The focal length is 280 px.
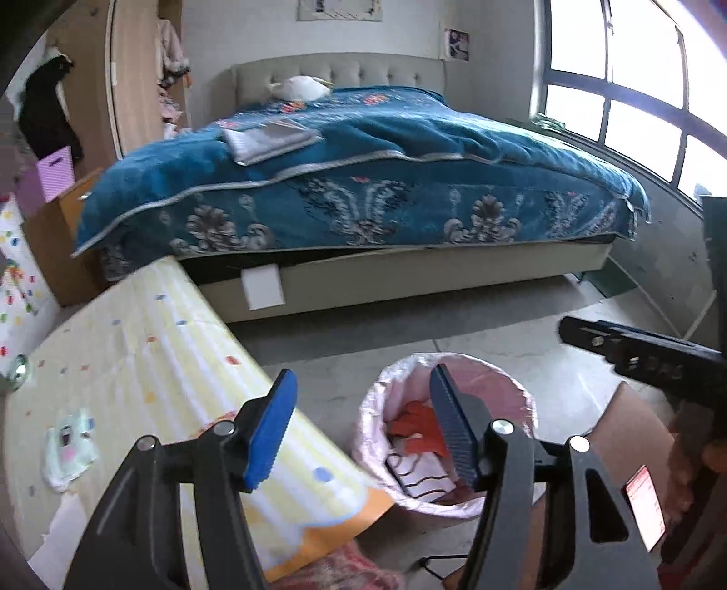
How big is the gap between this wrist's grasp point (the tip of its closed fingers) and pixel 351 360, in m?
0.617

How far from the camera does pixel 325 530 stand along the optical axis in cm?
14.0

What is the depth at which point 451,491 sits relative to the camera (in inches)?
14.06

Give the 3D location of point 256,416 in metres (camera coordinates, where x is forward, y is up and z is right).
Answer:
(0.083, -0.036, -0.035)

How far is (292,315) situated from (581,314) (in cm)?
108.1

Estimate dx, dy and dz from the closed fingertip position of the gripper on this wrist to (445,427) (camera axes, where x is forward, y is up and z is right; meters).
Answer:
(-0.038, -0.009, 0.031)

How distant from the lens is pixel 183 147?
39.6cm

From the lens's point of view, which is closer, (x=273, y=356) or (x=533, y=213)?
(x=533, y=213)

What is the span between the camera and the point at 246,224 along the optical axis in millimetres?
472

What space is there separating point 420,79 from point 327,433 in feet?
8.310

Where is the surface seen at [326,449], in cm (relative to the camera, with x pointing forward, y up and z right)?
(20.8, -11.8, -3.0)

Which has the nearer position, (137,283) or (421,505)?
(421,505)

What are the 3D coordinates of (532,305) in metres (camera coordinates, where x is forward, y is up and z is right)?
(0.897, 0.005, 0.626)

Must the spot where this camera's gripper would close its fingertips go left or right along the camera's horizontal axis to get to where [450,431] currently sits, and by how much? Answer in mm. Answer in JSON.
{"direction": "right", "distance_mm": 31}

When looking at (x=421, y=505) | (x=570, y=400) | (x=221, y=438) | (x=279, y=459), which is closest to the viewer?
(x=221, y=438)

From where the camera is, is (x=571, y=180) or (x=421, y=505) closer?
(x=421, y=505)

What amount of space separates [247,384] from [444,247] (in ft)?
1.693

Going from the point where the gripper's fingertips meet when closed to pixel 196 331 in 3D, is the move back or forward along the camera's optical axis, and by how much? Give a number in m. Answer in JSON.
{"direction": "forward", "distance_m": 0.147}

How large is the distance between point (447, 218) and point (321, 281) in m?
0.309

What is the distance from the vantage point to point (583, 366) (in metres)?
0.683

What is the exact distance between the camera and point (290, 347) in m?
0.765

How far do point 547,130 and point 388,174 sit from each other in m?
1.947

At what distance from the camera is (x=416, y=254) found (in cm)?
63.8

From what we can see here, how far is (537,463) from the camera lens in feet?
0.202

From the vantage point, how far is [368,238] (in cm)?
54.9

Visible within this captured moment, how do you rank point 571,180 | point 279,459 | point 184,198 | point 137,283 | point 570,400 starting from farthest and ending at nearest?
point 570,400
point 571,180
point 184,198
point 137,283
point 279,459

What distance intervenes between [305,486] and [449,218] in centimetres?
54.3
